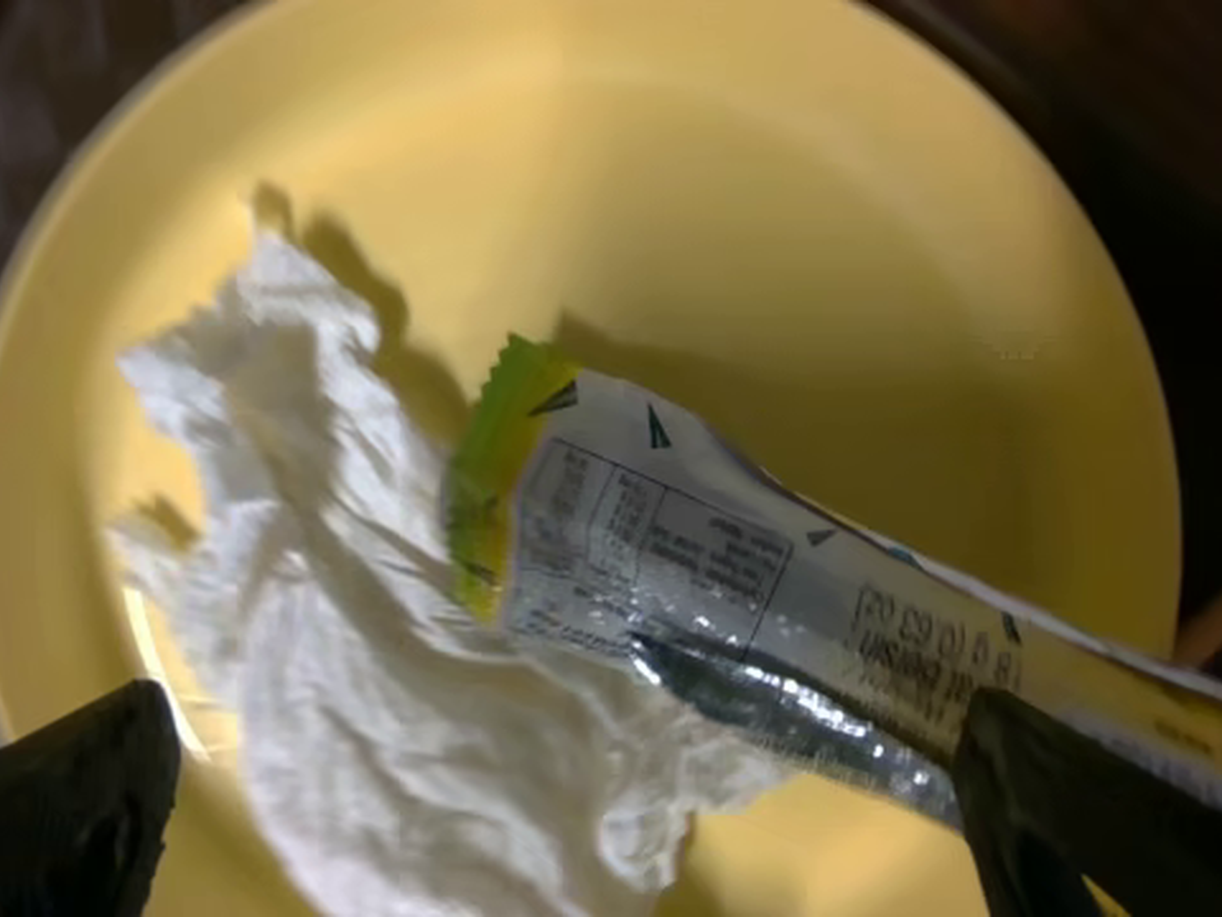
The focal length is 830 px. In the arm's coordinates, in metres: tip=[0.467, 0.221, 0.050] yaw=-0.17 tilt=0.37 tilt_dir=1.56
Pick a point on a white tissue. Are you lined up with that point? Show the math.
White tissue: pixel (479, 778)
Going straight down, the gripper lands at: (570, 657)
Gap right in the image ≈ -0.015 m
Gap up in the image ≈ -0.019 m
Image right, in the arm's axes = (cos(yaw), sin(yaw)) = (cos(-0.17), sin(-0.17)) = (0.986, -0.169)
Image up, in the arm's axes = (-sin(yaw), cos(yaw)) = (0.169, 0.986)
Move = gap right · image right + gap up · image up = -0.015 · (0.986, -0.169) + (-0.019) · (0.169, 0.986) = (-0.018, -0.016) m
New position = tip + move = (0.467, 0.221) + (-0.018, -0.016) = (0.449, 0.205) m
Length of the move = √((-0.018)² + (-0.016)²) = 0.024 m
Lined up (within 0.02 m)? 0.024 ≥ 0.02, so no
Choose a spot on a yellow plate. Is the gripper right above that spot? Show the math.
Yellow plate: pixel (701, 187)
Going straight down, the gripper lands at: (570, 657)
Gap right in the image ≈ 0.020 m
Gap up in the image ≈ 0.075 m
Image right, in the arm's axes = (cos(yaw), sin(yaw)) = (cos(-0.17), sin(-0.17)) = (0.986, -0.169)
Image up, in the arm's axes = (-sin(yaw), cos(yaw)) = (0.169, 0.986)
Move = gap right · image right + gap up · image up = 0.020 · (0.986, -0.169) + 0.075 · (0.169, 0.986) = (0.032, 0.071) m
New position = tip + move = (0.467, 0.221) + (0.032, 0.071) = (0.499, 0.292) m
Length of the move = √(0.032² + 0.071²) = 0.078 m
Lined up (within 0.02 m)? 0.078 ≥ 0.02, so no
